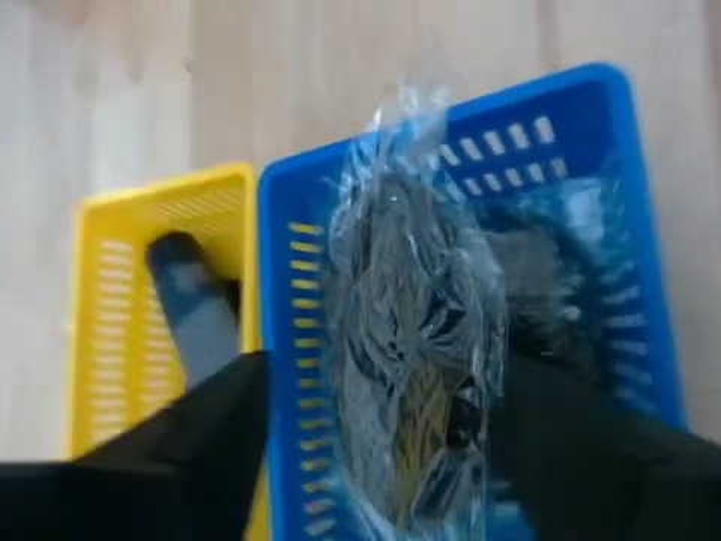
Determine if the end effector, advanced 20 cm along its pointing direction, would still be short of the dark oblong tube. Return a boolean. false
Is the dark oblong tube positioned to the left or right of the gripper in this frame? left
